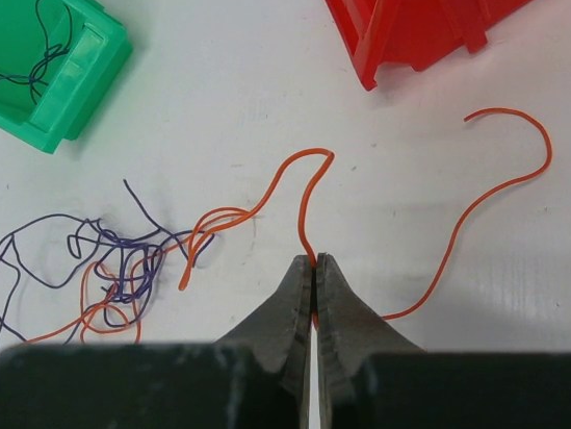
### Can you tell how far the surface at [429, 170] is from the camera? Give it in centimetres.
22.0 centimetres from the camera.

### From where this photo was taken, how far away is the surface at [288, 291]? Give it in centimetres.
About 10.7 centimetres from the camera.

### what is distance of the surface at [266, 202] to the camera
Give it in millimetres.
Close to 275 millimetres.

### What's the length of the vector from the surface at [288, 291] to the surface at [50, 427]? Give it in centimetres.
Just about 7.9 centimetres.

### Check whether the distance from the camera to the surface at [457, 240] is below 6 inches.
No.

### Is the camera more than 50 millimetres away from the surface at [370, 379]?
No.

